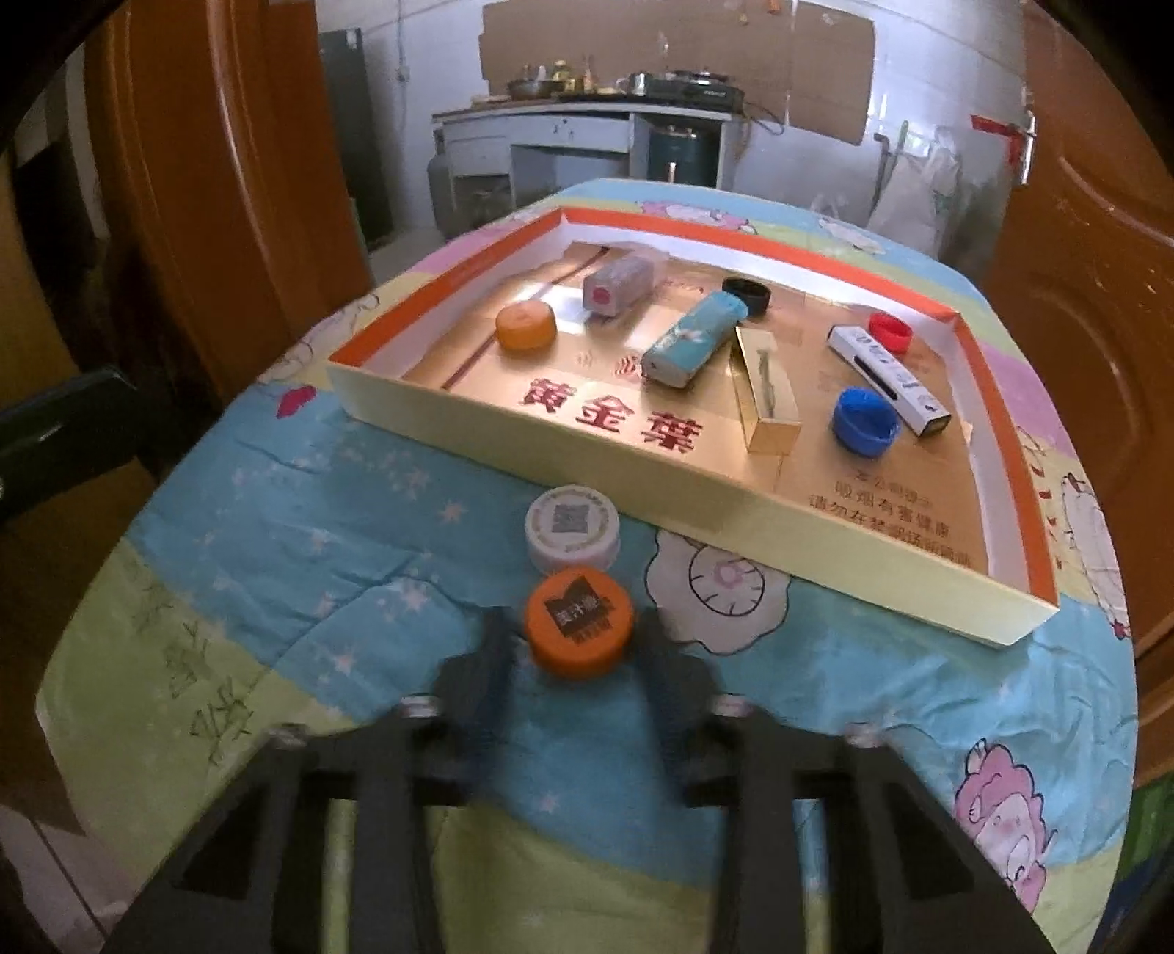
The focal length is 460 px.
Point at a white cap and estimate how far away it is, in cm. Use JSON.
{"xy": [573, 525], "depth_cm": 13.8}
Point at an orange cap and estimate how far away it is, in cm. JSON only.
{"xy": [578, 622], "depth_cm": 11.7}
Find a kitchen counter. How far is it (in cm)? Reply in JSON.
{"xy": [580, 125], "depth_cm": 120.9}
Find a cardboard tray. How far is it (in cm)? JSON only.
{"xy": [558, 450], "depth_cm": 14.1}
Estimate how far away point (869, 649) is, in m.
0.115
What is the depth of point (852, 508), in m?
0.148
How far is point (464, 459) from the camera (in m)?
0.172
